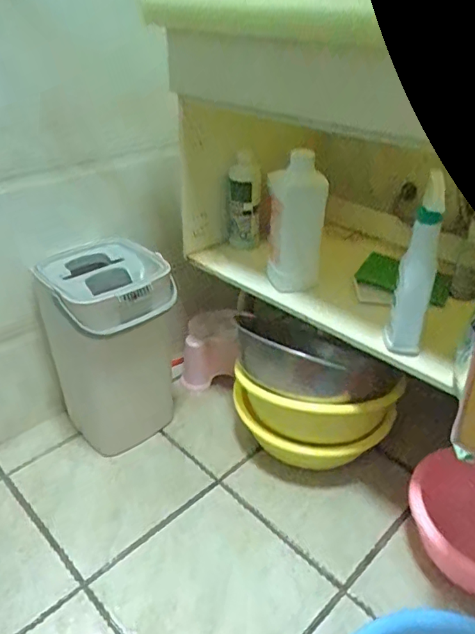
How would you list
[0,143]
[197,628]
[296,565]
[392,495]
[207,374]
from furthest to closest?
[207,374]
[392,495]
[296,565]
[197,628]
[0,143]

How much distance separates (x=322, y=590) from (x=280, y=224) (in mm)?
595

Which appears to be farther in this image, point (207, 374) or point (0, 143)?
point (207, 374)

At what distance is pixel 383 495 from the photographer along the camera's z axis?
3.122 feet

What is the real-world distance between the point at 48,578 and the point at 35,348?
0.39 meters

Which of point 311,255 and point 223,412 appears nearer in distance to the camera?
point 311,255

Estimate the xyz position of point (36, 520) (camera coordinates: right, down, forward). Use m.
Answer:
(-0.361, 0.367, 0.901)

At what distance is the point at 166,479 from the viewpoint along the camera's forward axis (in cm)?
96.5

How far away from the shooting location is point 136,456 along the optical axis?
1020 mm

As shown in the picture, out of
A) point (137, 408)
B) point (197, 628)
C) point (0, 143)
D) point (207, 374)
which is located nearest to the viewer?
point (0, 143)

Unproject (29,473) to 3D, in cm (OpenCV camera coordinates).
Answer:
(-40.5, 30.5, 97.6)

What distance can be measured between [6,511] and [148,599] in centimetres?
32.1

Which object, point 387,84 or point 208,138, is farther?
point 387,84

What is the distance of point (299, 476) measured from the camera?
989 mm

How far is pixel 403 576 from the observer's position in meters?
0.85

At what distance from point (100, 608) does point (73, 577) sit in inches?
3.09

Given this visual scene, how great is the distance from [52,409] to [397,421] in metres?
0.68

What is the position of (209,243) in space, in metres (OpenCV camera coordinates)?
(-0.057, -0.150, 1.026)

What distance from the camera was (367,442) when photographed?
954mm

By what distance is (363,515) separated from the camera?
3.018 ft

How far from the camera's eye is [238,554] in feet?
2.79

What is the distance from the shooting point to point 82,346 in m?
0.93

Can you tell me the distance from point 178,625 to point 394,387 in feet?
1.75
